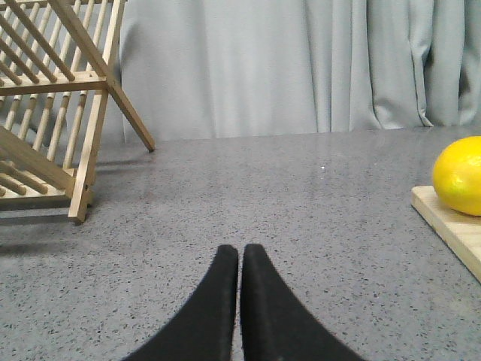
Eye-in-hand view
### On which side, left or right, of the fingers is the wooden drying rack @ (62, 89)?
1. left
2. right
1

### How far must the end effector move forward until its tips are level with the lemon @ (460, 175)?
1. 285 mm
2. 173 mm
2

### Please say whether the lemon @ (460, 175) lies to the right of the robot's hand.
1. Yes
2. No
1

### how far ahead along the gripper direction is the wooden drying rack @ (62, 89)
1. 657 mm
2. 377 mm
2

